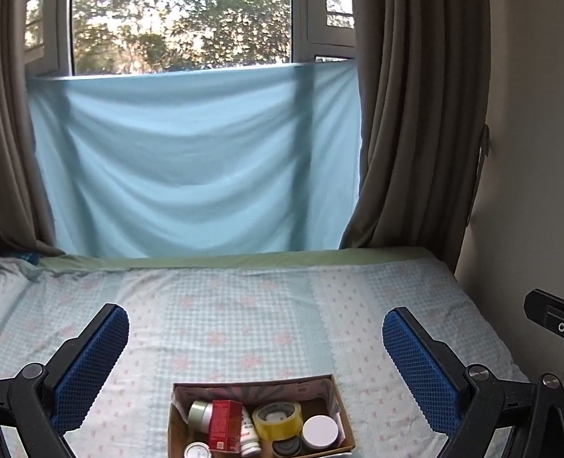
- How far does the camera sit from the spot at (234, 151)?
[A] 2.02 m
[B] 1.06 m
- B
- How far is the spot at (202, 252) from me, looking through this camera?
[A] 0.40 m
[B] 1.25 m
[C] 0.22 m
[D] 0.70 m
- B
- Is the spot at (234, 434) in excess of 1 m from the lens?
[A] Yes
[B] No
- B
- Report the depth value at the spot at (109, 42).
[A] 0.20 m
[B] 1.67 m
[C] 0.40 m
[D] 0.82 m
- D
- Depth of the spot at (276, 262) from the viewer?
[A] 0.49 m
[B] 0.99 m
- B
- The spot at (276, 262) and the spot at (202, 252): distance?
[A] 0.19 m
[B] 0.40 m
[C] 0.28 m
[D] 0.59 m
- B
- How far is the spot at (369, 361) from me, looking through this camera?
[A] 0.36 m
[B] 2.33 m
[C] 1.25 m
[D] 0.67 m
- D
